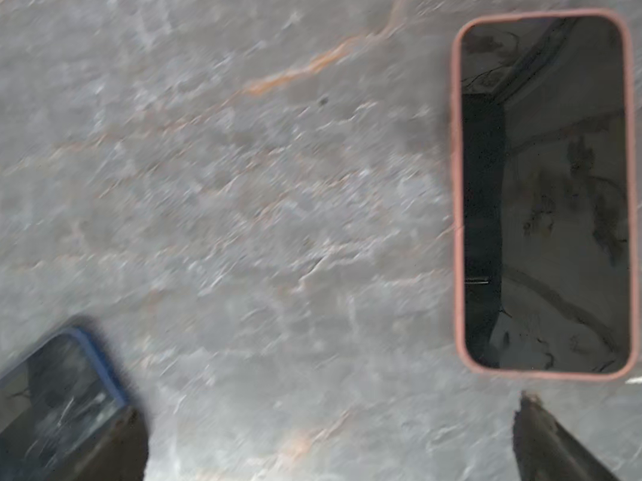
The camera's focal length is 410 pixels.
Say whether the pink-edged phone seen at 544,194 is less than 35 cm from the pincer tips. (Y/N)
Y
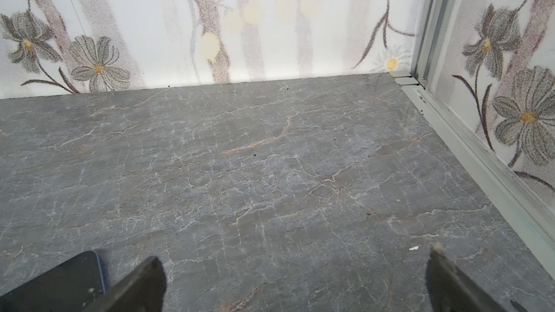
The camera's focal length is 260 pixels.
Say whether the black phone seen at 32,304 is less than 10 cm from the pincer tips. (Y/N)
N
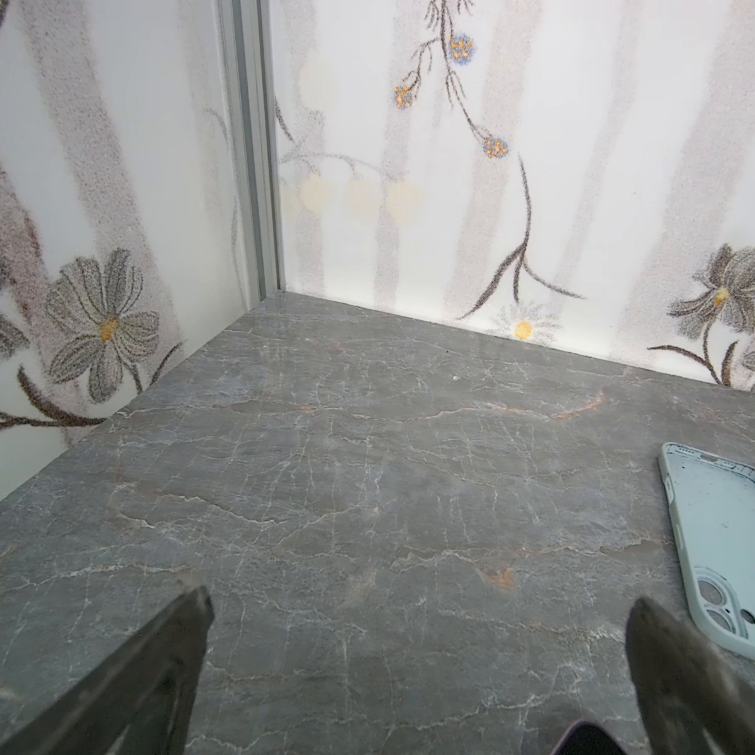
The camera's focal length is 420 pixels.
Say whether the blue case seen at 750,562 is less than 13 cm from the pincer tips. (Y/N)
N
